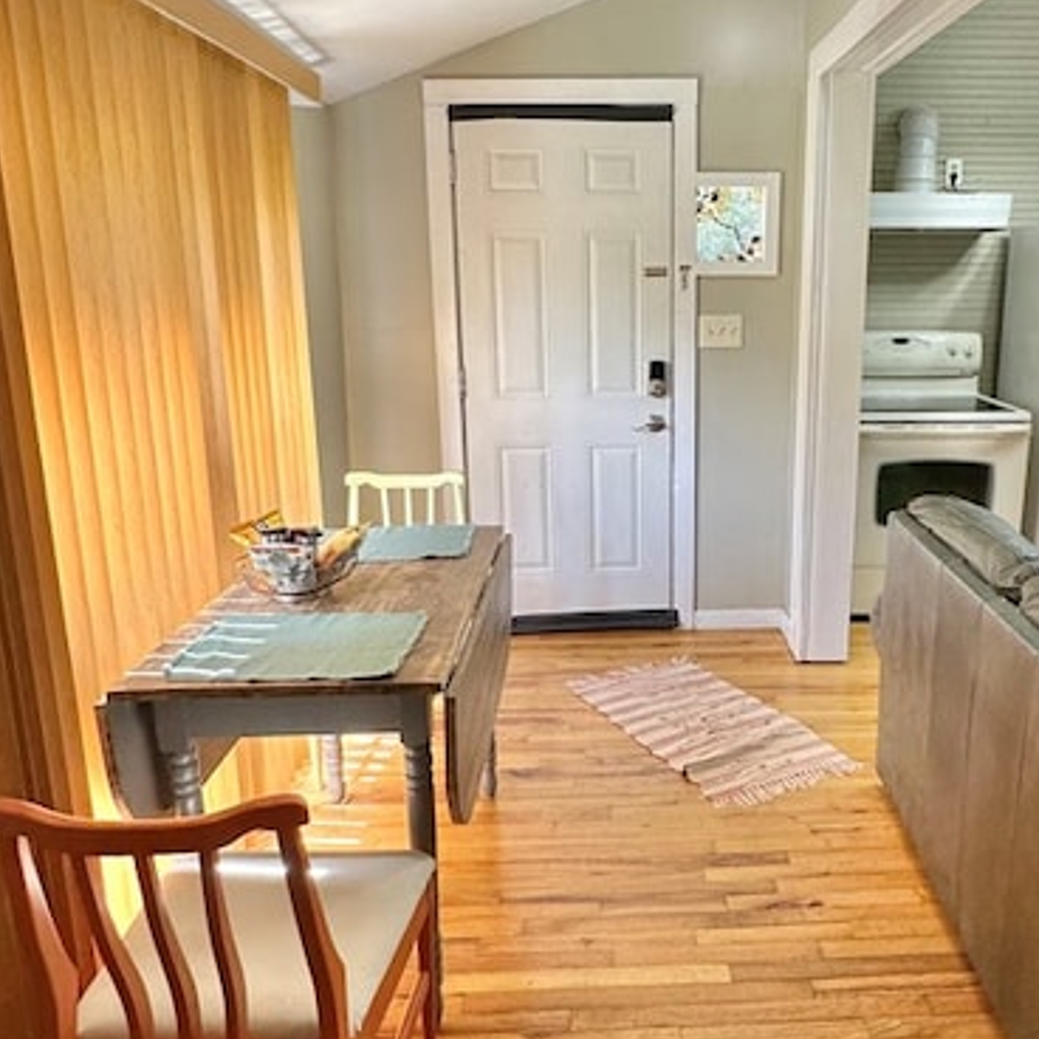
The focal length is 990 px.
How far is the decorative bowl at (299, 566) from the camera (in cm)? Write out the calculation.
Edge pixels: (235, 537), (361, 546)
Physical size ≈ 28.0 cm
Apparent size = √((361 − 235)² + (546 − 537)²) = 126 px
Distance from the camera = focal length × physical size ÷ apparent size = 990 × 28.0 ÷ 126 = 220.0 cm
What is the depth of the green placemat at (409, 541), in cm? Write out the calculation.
Edge pixels: (359, 546), (473, 541)
Physical size ≈ 29.2 cm
Apparent size = √((473 − 359)² + (546 − 541)²) = 114 px
Distance from the camera = focal length × physical size ÷ apparent size = 990 × 29.2 ÷ 114 = 253.6 cm
